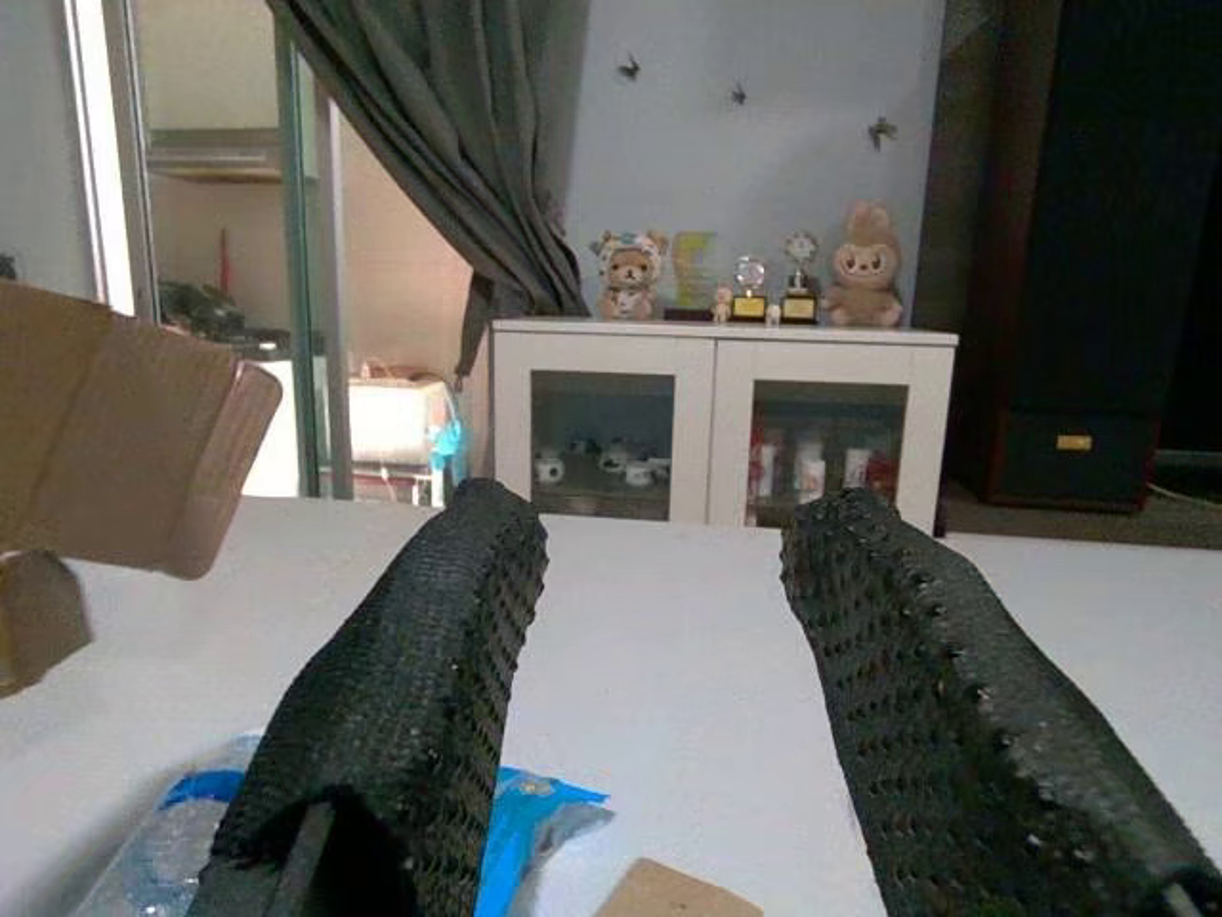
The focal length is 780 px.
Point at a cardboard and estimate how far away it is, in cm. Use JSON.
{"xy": [134, 421], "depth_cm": 27.8}
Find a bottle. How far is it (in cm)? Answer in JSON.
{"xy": [149, 879], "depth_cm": 24.6}
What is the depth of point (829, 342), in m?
1.091
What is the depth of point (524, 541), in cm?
9.3
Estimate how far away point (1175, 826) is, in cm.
6.1
